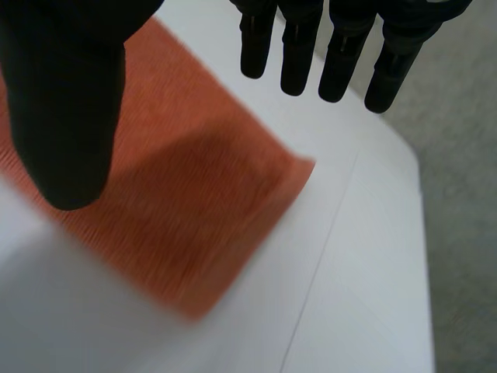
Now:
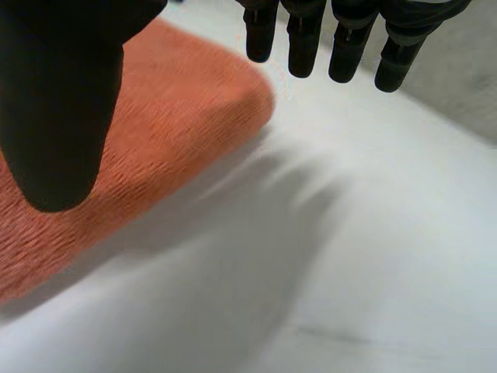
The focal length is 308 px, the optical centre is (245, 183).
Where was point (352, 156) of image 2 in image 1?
out of view
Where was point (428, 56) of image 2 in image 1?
out of view
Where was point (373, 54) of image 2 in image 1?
out of view
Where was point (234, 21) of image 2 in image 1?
out of view
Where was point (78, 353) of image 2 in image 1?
out of view
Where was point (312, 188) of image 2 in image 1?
out of view
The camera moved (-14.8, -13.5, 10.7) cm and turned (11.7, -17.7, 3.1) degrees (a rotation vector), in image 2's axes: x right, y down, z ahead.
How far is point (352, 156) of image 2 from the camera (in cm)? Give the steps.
In image 1: out of view, so can't triangulate
Depth by eye ≈ 28.9 cm
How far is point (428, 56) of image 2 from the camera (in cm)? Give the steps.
In image 1: out of view, so can't triangulate
Depth by eye ≈ 50.5 cm
